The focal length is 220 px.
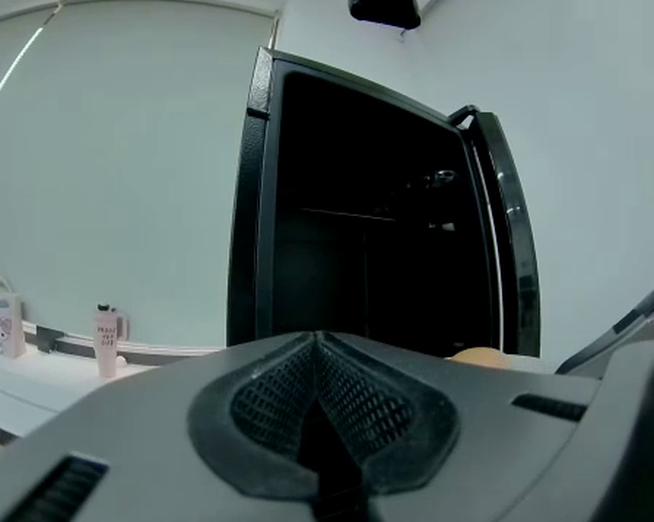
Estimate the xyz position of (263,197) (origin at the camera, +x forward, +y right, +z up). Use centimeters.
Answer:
(16.6, -5.1, 5.0)

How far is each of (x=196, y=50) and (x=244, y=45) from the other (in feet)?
0.914

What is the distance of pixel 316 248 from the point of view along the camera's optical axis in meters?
0.532

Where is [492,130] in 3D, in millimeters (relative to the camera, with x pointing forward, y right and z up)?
(295, 297, 218)

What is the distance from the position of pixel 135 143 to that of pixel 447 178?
1177 mm

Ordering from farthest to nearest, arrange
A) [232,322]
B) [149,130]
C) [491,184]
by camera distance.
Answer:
[149,130], [491,184], [232,322]

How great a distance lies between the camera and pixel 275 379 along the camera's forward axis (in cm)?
8.5

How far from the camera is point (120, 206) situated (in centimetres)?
68.2

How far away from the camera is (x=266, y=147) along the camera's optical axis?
17.0 centimetres

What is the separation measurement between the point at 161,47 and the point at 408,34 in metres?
1.756

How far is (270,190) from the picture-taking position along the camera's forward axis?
17.0 centimetres

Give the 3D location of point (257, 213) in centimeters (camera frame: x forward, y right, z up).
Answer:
(16.5, -5.4, 3.6)

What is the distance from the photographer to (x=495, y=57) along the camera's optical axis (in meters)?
0.790

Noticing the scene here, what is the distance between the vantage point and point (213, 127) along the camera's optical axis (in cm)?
83.1

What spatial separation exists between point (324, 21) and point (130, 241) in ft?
5.132

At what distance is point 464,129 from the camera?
330mm

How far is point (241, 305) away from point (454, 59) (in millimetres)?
1905

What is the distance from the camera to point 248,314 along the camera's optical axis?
0.159 m

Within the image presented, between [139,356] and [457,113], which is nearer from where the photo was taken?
[457,113]

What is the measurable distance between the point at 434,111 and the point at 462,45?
1.530m

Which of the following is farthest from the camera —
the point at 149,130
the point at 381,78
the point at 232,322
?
the point at 381,78

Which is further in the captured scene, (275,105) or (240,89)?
(240,89)

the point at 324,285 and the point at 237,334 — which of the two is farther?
the point at 324,285
